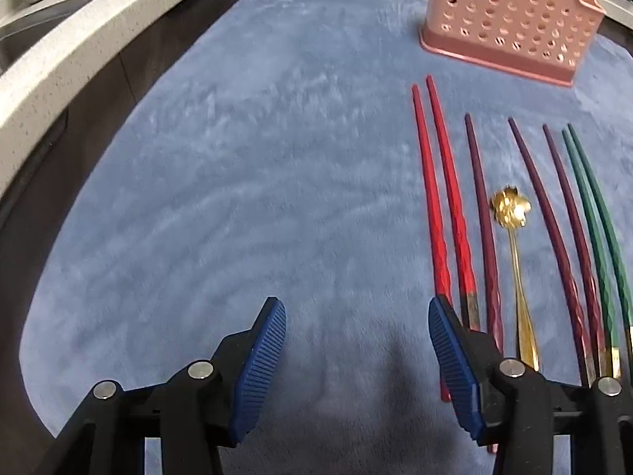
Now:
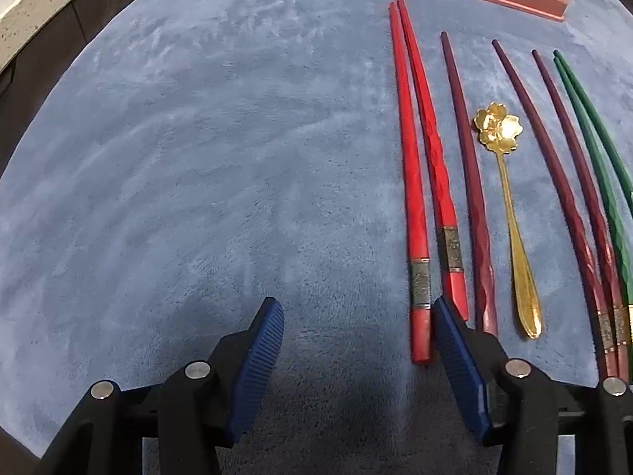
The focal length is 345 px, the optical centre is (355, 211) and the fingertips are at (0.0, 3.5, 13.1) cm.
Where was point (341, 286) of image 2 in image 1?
[389, 339]
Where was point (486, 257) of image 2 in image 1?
[497, 315]
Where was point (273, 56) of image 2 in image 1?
[324, 138]
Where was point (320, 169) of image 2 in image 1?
[370, 246]
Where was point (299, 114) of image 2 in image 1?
[350, 196]
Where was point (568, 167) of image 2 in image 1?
[567, 236]
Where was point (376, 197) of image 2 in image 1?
[414, 269]
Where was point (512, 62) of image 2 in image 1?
[525, 140]
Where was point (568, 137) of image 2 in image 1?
[569, 208]
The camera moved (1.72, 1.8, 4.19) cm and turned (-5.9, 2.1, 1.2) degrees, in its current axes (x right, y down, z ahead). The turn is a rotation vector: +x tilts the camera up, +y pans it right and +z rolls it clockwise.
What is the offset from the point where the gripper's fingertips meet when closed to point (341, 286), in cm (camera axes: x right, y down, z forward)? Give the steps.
Same point in image 1: (389, 339)
Lens distortion: small
With the camera's turn undone = (389, 339) rotated by (5.9, -2.1, -1.2) degrees = (378, 299)
Parallax in x = 378 − 341 = 37 px
Pixels from centre = 378 − 355 = 23 px
Depth = (focal length × move right − pixels from centre × move ahead) ÷ parallax = (345 × 1.72 − 23 × 4.19) ÷ 37 = (593.4 − 96.37) ÷ 37 = 497.03 ÷ 37 = 13.4 cm
Right of the camera = (x − centre x) × depth ÷ focal length = (341 − 355) × 13.4 ÷ 345 = -0.5 cm
Down from the camera = (y − centre y) × depth ÷ focal length = (286 − 211) × 13.4 ÷ 345 = 2.9 cm
From the fingertips = (right, down, depth) − fingertips = (-0.5, 2.9, 13.4) − (0.0, 3.5, 13.1) = (-0.5, -0.6, 0.3) cm
Between the fingers? yes
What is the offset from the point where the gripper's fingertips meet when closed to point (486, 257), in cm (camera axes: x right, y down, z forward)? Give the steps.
Same point in image 1: (497, 315)
Lens distortion: too large to triangulate
Estimated depth ≈ 13.6 cm
Right of the camera ≈ 5.5 cm
Down from the camera ≈ 1.9 cm
From the fingertips = (right, down, depth) − fingertips = (5.5, 1.9, 13.6) − (0.0, 3.5, 13.1) = (5.5, -1.6, 0.5) cm
Between the fingers? no
